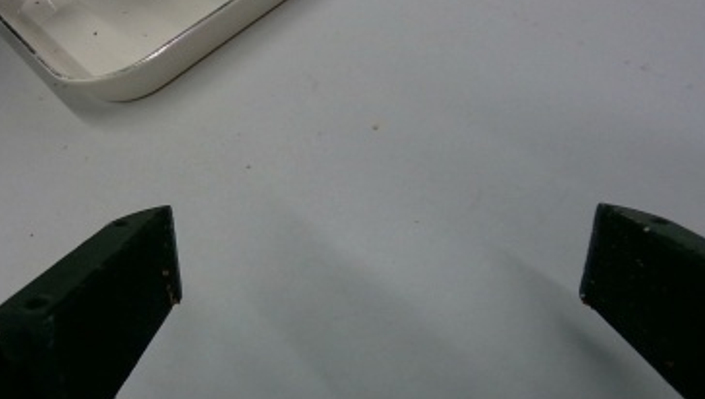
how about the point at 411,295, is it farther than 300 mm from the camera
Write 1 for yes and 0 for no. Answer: 0
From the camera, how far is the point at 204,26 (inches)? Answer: 6.5 in
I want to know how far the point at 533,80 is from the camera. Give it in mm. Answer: 152 mm
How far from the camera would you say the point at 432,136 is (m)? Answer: 0.144 m
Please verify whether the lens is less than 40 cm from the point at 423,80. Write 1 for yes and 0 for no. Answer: 1
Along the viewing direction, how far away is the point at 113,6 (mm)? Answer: 210 mm
